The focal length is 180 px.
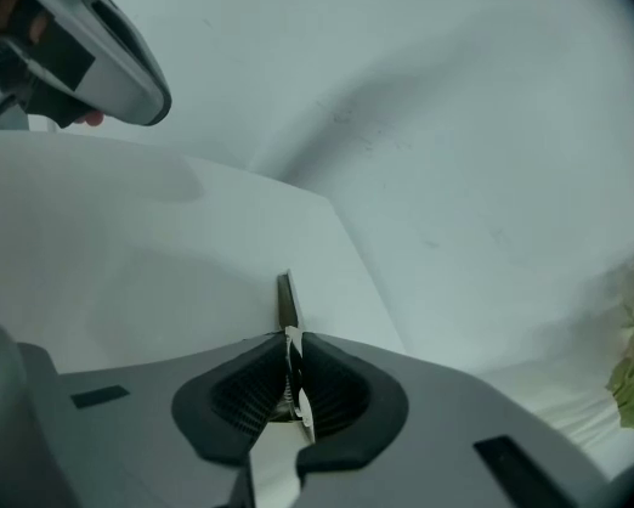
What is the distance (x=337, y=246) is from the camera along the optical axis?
0.286 m

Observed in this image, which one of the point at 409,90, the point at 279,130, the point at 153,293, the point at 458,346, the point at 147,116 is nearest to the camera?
the point at 147,116

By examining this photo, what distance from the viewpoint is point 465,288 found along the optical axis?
0.206 meters

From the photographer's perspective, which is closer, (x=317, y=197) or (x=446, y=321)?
(x=446, y=321)

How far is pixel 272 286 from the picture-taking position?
177 millimetres

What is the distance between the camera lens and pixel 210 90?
457mm

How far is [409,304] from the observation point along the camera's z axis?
0.843 ft

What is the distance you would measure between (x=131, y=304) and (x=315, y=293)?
171 mm

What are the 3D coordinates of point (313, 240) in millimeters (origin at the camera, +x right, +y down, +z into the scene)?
(-4, -20, 257)

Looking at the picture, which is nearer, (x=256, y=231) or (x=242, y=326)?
(x=242, y=326)

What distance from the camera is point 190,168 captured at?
0.189 m

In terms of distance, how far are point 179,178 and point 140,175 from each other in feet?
0.151

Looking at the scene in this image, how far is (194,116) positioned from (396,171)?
753 mm

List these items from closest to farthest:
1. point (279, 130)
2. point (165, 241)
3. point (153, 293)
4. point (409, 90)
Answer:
point (153, 293) → point (165, 241) → point (409, 90) → point (279, 130)

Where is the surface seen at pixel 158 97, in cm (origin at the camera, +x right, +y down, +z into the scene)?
(-7.7, -7.7, 5.3)

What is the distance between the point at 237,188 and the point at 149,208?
0.112 meters

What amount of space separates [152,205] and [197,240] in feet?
0.203

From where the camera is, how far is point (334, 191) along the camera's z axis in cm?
37.7

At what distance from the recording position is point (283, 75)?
19.59 inches

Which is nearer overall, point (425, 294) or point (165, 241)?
point (165, 241)

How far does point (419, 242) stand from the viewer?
0.833ft

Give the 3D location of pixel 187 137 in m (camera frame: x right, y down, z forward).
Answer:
(-0.524, -0.477, 0.563)

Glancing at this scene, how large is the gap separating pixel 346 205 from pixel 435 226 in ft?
0.551
